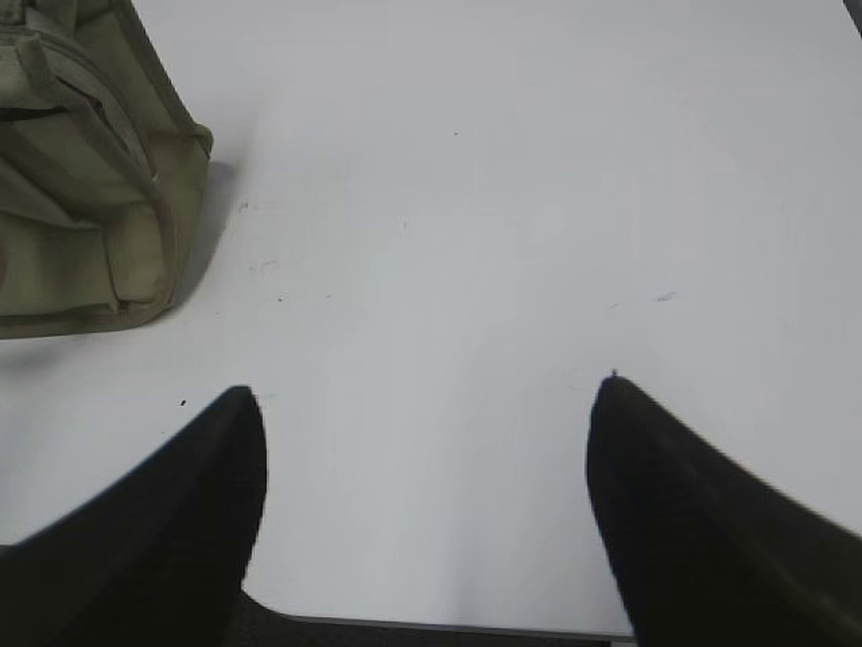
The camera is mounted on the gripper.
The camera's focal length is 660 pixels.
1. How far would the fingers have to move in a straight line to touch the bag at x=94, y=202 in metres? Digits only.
0.341
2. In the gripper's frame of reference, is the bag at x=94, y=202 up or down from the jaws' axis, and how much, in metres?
0.036 down
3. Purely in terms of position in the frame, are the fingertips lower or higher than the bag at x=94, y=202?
lower
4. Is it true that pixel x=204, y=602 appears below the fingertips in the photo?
yes
